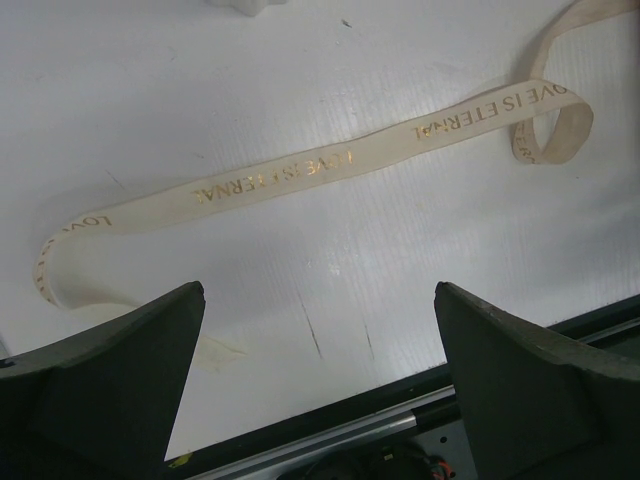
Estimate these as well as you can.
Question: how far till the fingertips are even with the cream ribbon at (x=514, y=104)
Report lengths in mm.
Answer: 177mm

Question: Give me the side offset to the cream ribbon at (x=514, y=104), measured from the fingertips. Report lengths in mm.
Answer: right 141mm

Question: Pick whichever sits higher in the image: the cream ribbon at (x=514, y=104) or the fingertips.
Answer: the cream ribbon at (x=514, y=104)

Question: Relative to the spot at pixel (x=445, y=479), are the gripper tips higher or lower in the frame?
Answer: higher

